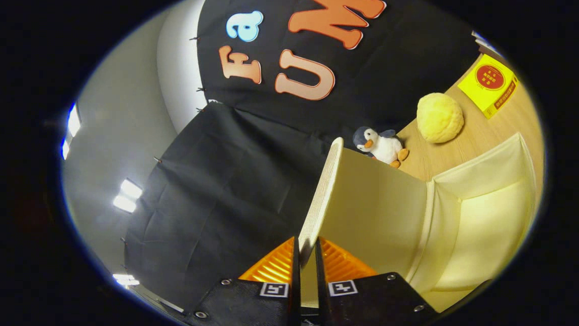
(1) How far is the small plush penguin @ (382,145) from where the picture was taken (inches)? Leave out the unit.
Solution: 21.5
(2) How far off is the spot at pixel (367,111) from whoever took this picture (inches)? Leave out the unit.
Solution: 29.7
(3) How far from the camera would you say the spot at pixel (412,107) is (inches)? Leave out the unit.
Solution: 22.9
(4) Could you tell me how far apart the spot at pixel (214,121) and the small plush penguin @ (382,145) really are (inches)? Leave out the unit.
Solution: 42.2
(5) What distance separates the spot at pixel (301,155) from the camera (inches)? Leave out the unit.
Solution: 42.1
(6) Which is at less depth: the spot at pixel (406,165) or the spot at pixel (214,121)?
Solution: spot at pixel (406,165)
(7) What's the depth of the spot at pixel (271,274) in this frame (inches)? Leave out the unit.
Solution: 3.4
(8) the depth at the spot at pixel (311,165) (inches)? Leave out the unit.
Solution: 41.2
